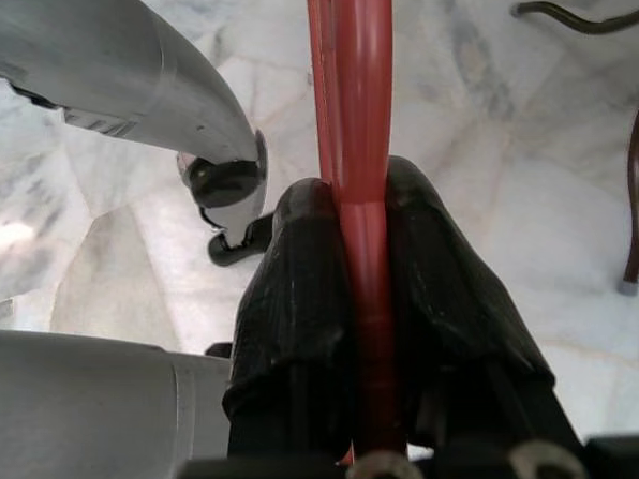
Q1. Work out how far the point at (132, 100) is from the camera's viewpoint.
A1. about 29.3 cm

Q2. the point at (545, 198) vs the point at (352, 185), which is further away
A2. the point at (545, 198)

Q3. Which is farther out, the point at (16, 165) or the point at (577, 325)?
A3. the point at (16, 165)

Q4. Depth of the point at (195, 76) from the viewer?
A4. about 32.9 cm

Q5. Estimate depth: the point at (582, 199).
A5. about 82.5 cm

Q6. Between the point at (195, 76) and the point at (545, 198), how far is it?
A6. about 72.2 cm

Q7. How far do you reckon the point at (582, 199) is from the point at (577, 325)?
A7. about 24.3 cm

